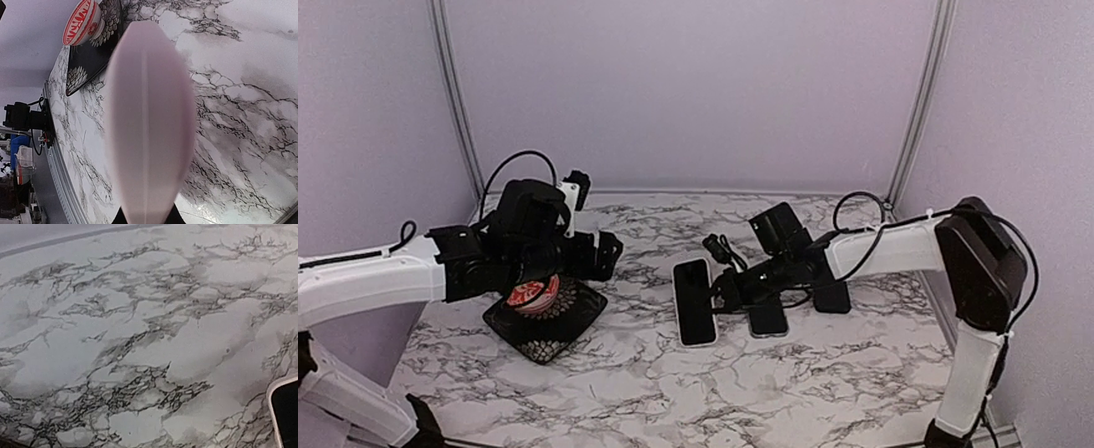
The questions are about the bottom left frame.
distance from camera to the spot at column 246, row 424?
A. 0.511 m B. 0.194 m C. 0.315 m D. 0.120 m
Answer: C.
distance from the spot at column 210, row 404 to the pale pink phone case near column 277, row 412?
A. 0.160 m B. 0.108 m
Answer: B.
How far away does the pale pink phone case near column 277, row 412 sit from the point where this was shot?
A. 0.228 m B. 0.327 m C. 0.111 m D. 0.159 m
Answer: A.
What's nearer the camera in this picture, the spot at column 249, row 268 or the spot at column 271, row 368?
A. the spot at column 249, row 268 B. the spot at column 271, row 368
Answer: B.
